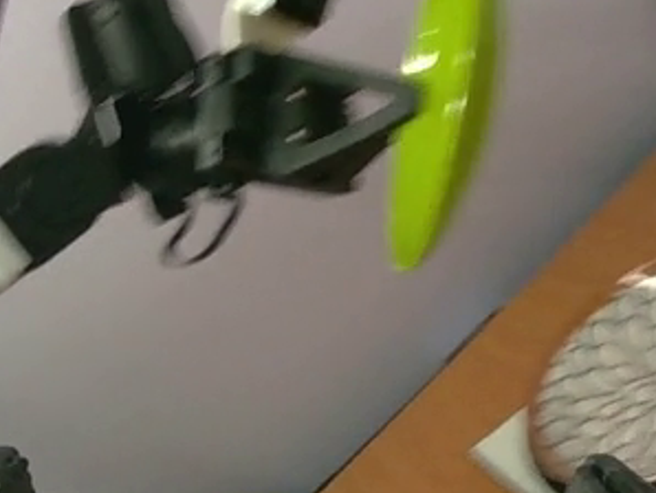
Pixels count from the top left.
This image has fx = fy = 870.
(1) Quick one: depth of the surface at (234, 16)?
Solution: 17.9 in or so.
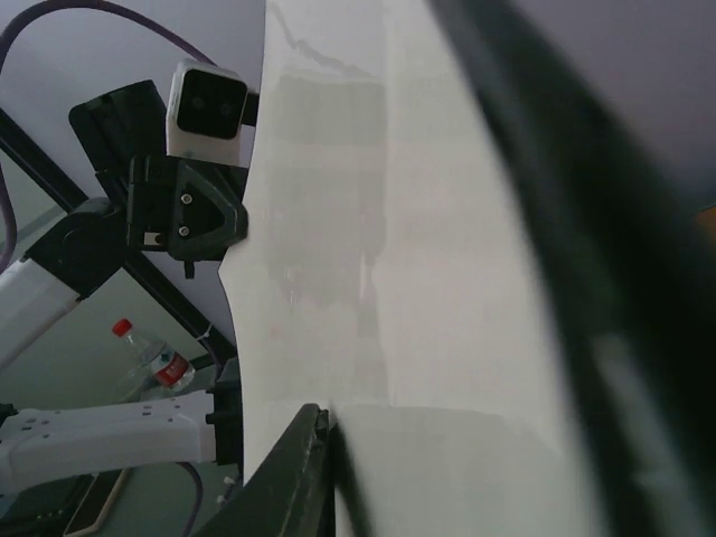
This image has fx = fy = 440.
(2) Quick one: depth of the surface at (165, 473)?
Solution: 27.0 in or so.
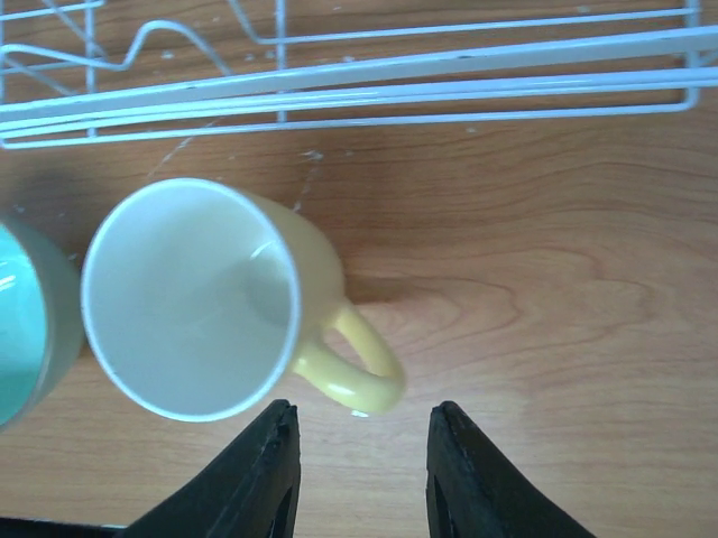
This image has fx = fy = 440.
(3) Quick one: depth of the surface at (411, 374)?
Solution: 9.2 in or so.
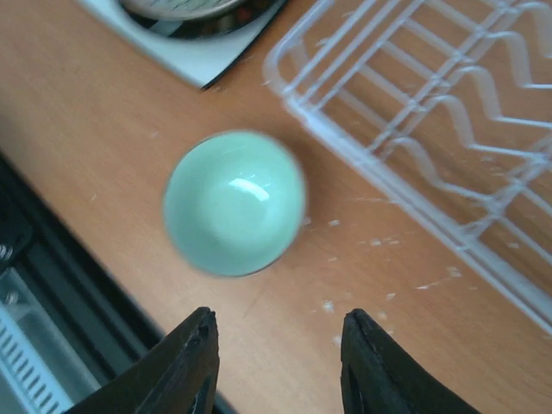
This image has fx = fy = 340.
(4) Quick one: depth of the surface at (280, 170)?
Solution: 11.0 in or so.
